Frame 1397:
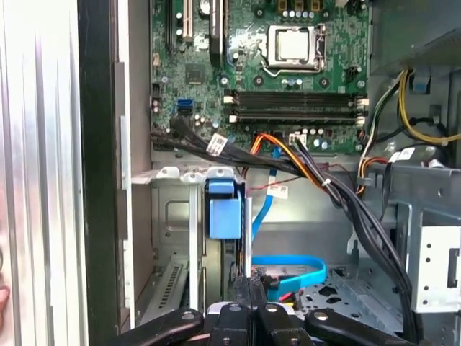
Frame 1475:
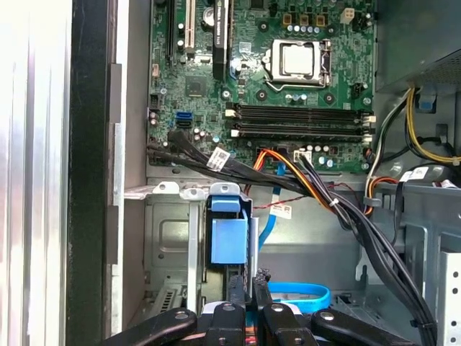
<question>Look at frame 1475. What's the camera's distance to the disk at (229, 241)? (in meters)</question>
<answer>roughly 0.168 m</answer>
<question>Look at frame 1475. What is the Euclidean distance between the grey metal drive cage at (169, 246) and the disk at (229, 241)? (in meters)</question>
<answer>roughly 0.168 m</answer>
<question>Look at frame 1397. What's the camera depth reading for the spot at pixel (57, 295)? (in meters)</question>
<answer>roughly 0.352 m</answer>
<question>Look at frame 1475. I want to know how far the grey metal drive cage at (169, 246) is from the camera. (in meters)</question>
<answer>roughly 0.317 m</answer>
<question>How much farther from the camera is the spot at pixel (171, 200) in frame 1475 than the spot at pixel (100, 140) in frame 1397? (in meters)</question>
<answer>0.151 m</answer>
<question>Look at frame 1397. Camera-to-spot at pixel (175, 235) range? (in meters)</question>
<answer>roughly 0.343 m</answer>
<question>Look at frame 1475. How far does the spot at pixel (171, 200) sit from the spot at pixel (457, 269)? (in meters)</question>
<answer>roughly 0.251 m</answer>
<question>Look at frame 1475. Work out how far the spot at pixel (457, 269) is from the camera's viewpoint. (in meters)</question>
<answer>roughly 0.170 m</answer>
